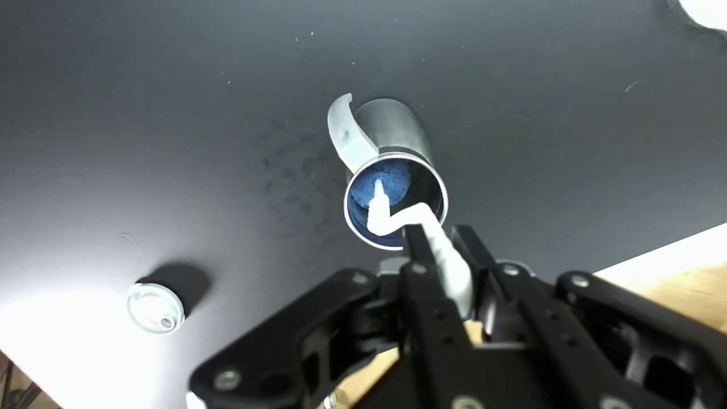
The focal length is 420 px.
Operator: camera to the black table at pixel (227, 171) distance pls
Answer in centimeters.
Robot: About 56.6cm.
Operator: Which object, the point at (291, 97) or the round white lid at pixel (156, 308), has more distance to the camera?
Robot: The round white lid at pixel (156, 308).
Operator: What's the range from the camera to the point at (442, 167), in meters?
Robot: About 0.569m.
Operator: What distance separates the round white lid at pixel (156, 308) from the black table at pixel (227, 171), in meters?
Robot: About 0.252m.
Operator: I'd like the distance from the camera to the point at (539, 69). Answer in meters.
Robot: About 0.519m.
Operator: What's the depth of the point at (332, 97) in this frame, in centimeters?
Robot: About 52.9cm.
